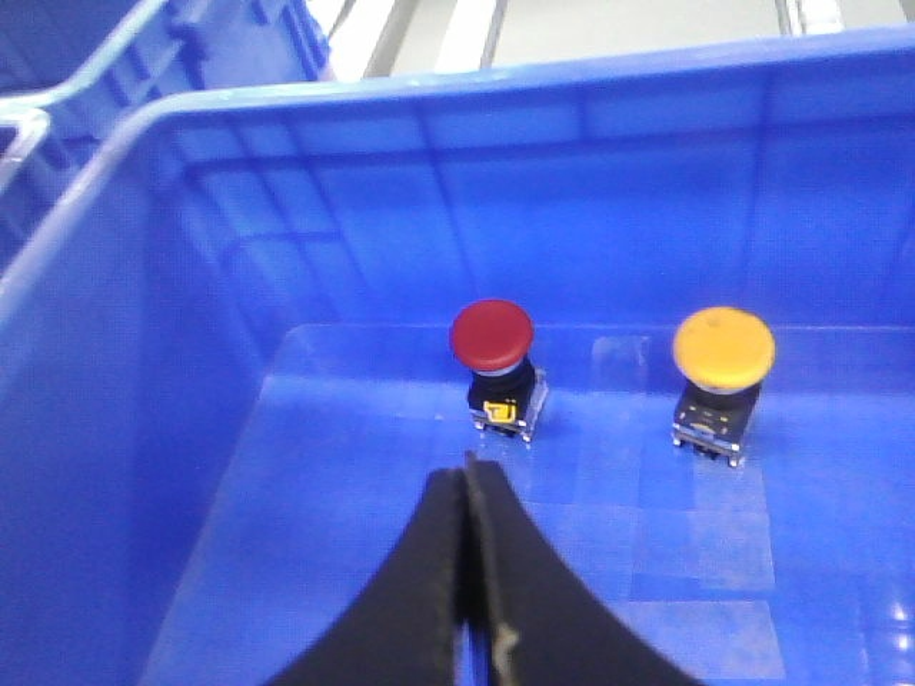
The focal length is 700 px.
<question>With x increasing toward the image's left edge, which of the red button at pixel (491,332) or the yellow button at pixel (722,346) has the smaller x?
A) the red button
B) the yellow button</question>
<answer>B</answer>
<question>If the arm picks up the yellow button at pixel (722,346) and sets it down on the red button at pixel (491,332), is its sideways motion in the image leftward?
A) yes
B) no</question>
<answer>A</answer>
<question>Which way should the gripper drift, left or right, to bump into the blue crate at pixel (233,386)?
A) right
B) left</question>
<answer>B</answer>
